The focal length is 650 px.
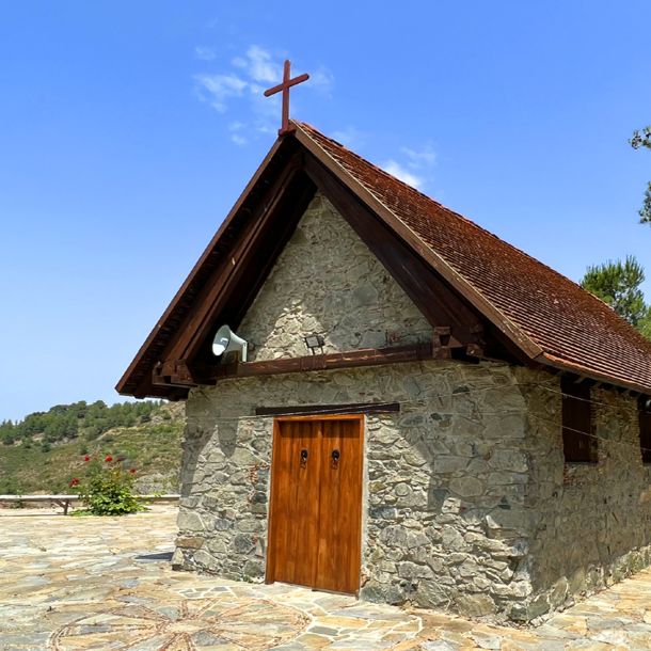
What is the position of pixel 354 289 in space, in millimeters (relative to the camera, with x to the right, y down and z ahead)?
(378, -461, 8367)

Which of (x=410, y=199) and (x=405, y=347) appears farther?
(x=410, y=199)

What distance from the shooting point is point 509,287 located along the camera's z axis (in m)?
8.38

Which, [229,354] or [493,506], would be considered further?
[229,354]

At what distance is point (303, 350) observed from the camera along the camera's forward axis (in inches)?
342

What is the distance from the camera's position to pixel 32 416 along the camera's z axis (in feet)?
159

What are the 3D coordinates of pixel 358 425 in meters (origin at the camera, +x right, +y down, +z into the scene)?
(0.40, 1.23, 7.99)

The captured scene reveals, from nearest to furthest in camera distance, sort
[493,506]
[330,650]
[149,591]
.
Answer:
[330,650]
[493,506]
[149,591]

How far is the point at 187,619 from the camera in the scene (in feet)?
21.8

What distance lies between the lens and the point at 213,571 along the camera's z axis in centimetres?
893

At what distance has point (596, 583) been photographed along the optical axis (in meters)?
7.95

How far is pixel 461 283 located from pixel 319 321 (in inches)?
97.6

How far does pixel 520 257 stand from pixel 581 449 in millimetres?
5498

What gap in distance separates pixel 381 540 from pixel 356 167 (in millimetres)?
5120

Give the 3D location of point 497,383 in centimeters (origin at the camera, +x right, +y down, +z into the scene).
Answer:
(185, 62, 695)

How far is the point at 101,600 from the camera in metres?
7.52

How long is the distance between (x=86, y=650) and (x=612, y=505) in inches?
258

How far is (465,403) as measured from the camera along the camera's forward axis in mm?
7129

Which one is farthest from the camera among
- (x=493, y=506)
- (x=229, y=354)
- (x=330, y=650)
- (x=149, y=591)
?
(x=229, y=354)

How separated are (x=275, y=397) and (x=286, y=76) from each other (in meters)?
4.48

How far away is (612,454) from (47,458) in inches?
1310

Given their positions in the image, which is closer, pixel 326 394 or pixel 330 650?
pixel 330 650

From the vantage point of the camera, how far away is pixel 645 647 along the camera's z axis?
5.84m
